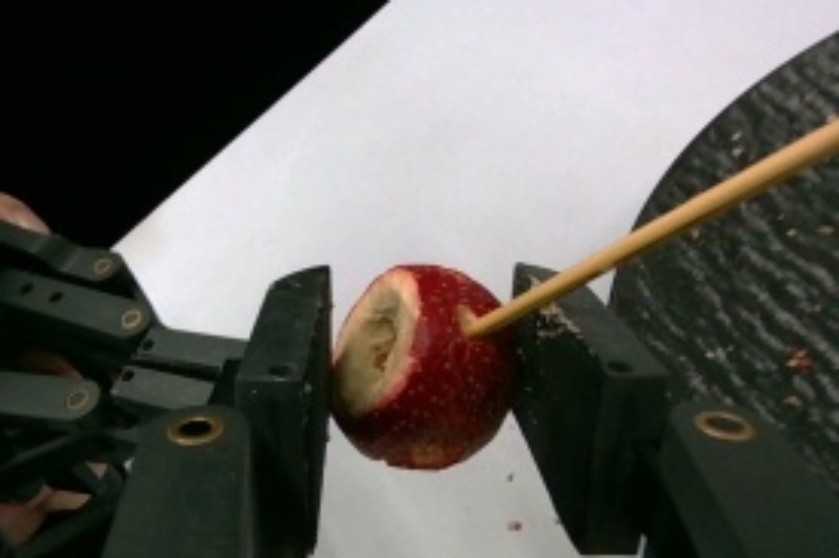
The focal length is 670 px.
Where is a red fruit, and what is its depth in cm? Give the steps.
Location: (419, 376)
Edges: (424, 266), (424, 468)
Apparent size = 468 - 266 = 202 px
Real size ≈ 2.7 cm
Distance = focal length × real size / apparent size = 670 × 2.7 / 202 = 9.0 cm
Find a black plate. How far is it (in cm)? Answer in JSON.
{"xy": [825, 309], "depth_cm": 15.8}
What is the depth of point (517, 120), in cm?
29.2
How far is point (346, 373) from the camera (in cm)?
9.3
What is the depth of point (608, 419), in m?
0.071
